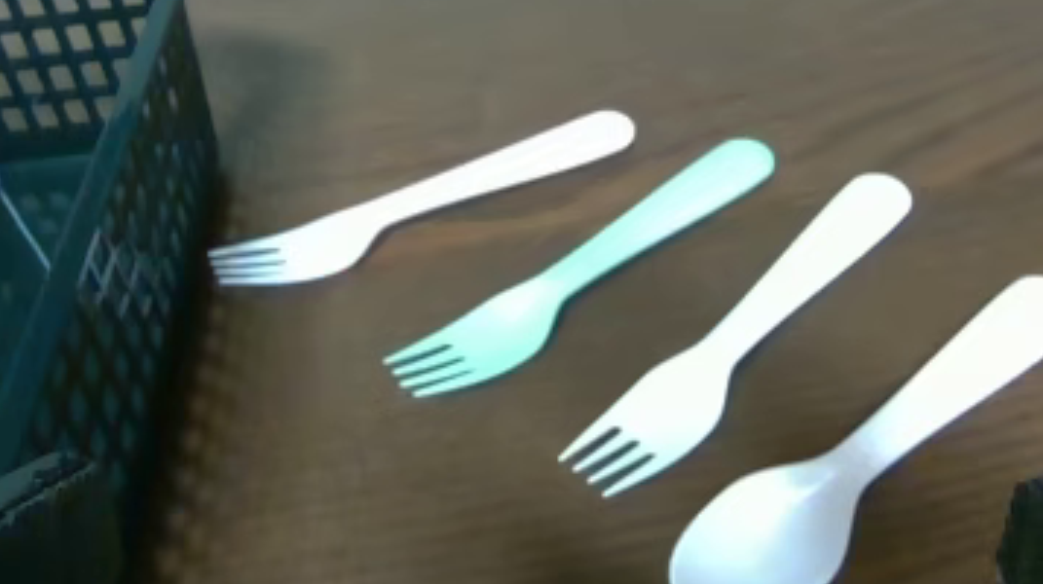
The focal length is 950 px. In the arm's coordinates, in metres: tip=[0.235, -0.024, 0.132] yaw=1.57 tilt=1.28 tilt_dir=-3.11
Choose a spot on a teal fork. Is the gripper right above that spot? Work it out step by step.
Teal fork: pixel (495, 334)
Where the gripper would land: below the image
Error right in the image ≈ -0.033 m
Error up in the image ≈ 0.146 m
Image right, in the arm's axes = (cos(yaw), sin(yaw)) = (cos(1.57), sin(1.57)) = (0.001, 1.000)
Image up, in the arm's axes = (-sin(yaw), cos(yaw)) = (-1.000, 0.001)
Move = error right × image right + error up × image up = -0.033 × (0.001, 1.000) + 0.146 × (-1.000, 0.001) = (-0.146, -0.033) m
New position = tip + move = (0.235, -0.024) + (-0.146, -0.033) = (0.089, -0.057) m
Distance to move = √((-0.146)² + (-0.033)²) = 0.150 m
Lined up (within 0.02 m)? 0.150 ≥ 0.02, so no
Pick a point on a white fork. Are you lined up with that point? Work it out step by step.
White fork: pixel (658, 421)
Where the gripper would land: below the image
Error right in the image ≈ 0.014 m
Error up in the image ≈ 0.112 m
Image right, in the arm's axes = (cos(yaw), sin(yaw)) = (cos(1.57), sin(1.57)) = (0.001, 1.000)
Image up, in the arm's axes = (-sin(yaw), cos(yaw)) = (-1.000, 0.001)
Move = error right × image right + error up × image up = 0.014 × (0.001, 1.000) + 0.112 × (-1.000, 0.001) = (-0.112, 0.014) m
New position = tip + move = (0.235, -0.024) + (-0.112, 0.014) = (0.123, -0.010) m
Distance to move = √((-0.112)² + 0.014²) = 0.113 m
Lined up (within 0.02 m)? 0.113 ≥ 0.02, so no
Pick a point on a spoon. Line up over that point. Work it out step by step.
Spoon: pixel (763, 547)
Where the gripper would land: below the image
Error right in the image ≈ 0.038 m
Error up in the image ≈ 0.073 m
Image right, in the arm's axes = (cos(yaw), sin(yaw)) = (cos(1.57), sin(1.57)) = (0.001, 1.000)
Image up, in the arm's axes = (-sin(yaw), cos(yaw)) = (-1.000, 0.001)
Move = error right × image right + error up × image up = 0.038 × (0.001, 1.000) + 0.073 × (-1.000, 0.001) = (-0.073, 0.038) m
New position = tip + move = (0.235, -0.024) + (-0.073, 0.038) = (0.162, 0.014) m
Distance to move = √((-0.073)² + 0.038²) = 0.082 m
Lined up already (within 0.02 m)? 0.082 ≥ 0.02, so no
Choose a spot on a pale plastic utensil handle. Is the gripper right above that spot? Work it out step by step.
Pale plastic utensil handle: pixel (723, 173)
Where the gripper would land: below the image
Error right in the image ≈ 0.046 m
Error up in the image ≈ 0.217 m
Image right, in the arm's axes = (cos(yaw), sin(yaw)) = (cos(1.57), sin(1.57)) = (0.001, 1.000)
Image up, in the arm's axes = (-sin(yaw), cos(yaw)) = (-1.000, 0.001)
Move = error right × image right + error up × image up = 0.046 × (0.001, 1.000) + 0.217 × (-1.000, 0.001) = (-0.217, 0.046) m
New position = tip + move = (0.235, -0.024) + (-0.217, 0.046) = (0.018, 0.022) m
Distance to move = √((-0.217)² + 0.046²) = 0.222 m
Lined up (within 0.02 m)? 0.222 ≥ 0.02, so no
